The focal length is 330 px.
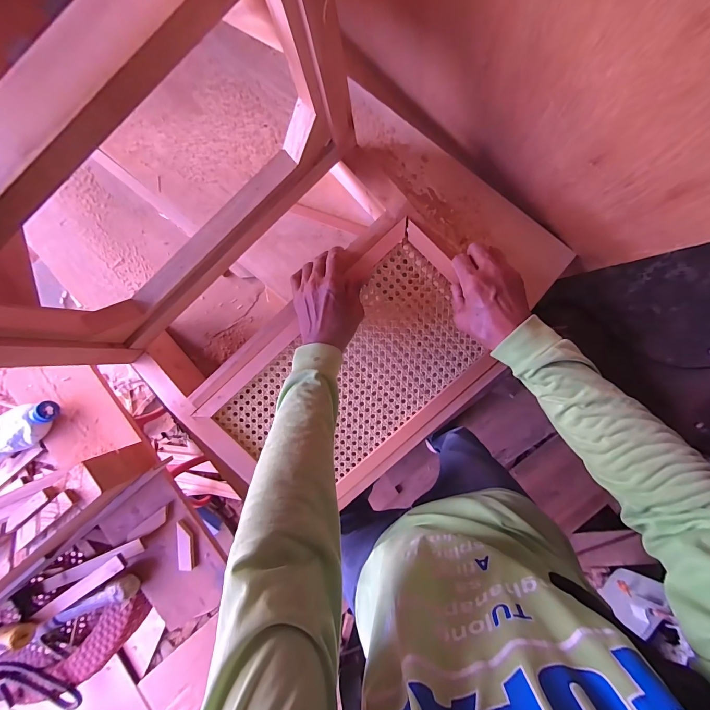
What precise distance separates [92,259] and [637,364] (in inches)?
93.27

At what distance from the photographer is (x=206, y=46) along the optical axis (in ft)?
2.005

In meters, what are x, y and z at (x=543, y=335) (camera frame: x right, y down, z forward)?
(0.218, -0.023, 0.377)

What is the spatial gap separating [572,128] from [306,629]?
0.537m

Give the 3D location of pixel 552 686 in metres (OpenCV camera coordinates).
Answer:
(0.135, 0.227, 0.224)

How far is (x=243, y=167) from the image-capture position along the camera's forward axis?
0.600 m

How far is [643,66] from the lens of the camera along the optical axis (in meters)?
0.247

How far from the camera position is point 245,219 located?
0.460 m

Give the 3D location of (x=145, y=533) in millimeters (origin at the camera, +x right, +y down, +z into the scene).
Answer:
(-334, 285, 522)

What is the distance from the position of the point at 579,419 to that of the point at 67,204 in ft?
3.080

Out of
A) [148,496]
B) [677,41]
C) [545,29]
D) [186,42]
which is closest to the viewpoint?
[677,41]

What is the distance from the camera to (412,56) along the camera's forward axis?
49.8cm

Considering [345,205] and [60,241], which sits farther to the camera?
[60,241]

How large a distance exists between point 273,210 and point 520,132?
0.348 meters

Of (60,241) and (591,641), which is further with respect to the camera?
(60,241)

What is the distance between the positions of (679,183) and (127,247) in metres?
0.817

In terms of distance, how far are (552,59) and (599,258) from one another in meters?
0.326

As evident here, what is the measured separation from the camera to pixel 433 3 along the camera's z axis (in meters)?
0.365

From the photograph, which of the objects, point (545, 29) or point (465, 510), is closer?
point (545, 29)

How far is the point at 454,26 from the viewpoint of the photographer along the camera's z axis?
0.370 metres

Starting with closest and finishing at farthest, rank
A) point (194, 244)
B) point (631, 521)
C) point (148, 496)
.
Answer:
point (631, 521) → point (194, 244) → point (148, 496)

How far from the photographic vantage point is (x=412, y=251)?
504 mm

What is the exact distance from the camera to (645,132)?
0.287 meters
